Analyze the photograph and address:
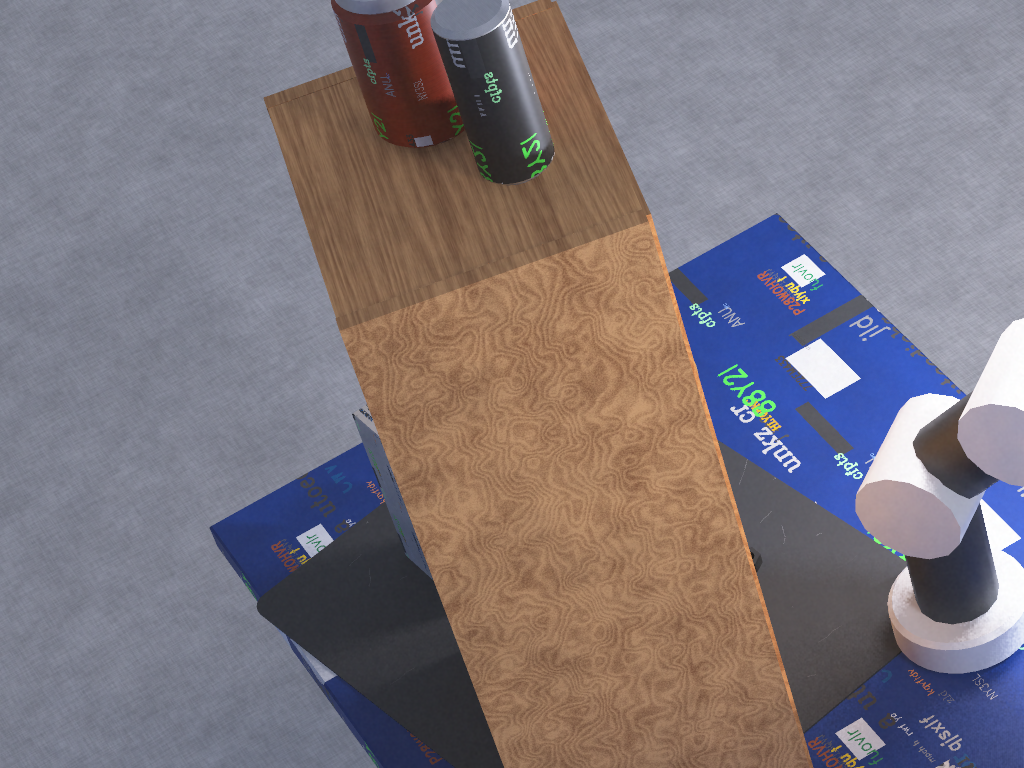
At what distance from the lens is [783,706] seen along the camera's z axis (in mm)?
2788

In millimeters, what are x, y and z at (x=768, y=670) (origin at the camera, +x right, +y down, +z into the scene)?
(187, 209, 2760)

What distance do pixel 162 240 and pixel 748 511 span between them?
174.3 cm

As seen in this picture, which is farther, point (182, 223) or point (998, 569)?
point (182, 223)

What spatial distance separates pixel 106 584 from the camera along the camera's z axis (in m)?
4.265

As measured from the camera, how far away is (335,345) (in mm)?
4465

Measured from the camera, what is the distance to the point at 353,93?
2.646 metres

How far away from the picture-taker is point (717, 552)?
8.767ft

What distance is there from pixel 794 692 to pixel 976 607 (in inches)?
6.23

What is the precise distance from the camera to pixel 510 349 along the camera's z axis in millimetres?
2509

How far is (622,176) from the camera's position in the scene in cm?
250.8

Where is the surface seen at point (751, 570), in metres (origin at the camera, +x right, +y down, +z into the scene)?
(0.171, 0.133, 2.701)

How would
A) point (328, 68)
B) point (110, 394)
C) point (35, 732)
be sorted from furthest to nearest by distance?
point (328, 68) → point (110, 394) → point (35, 732)

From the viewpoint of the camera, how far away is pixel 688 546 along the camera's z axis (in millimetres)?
2662

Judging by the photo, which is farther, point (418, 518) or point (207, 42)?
point (207, 42)

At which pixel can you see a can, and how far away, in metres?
(493, 89), 2.469 metres

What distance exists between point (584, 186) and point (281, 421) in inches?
75.41

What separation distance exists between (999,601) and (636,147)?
5.794 ft
